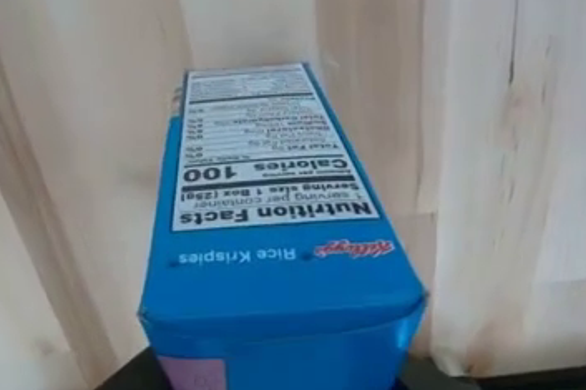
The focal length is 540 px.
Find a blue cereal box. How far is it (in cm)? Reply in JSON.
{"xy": [279, 321], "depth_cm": 7.2}
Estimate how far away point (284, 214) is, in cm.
9.0
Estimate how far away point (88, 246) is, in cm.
19.6
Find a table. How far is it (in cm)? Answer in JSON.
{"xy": [542, 145], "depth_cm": 17.8}
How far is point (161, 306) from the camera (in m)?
0.073
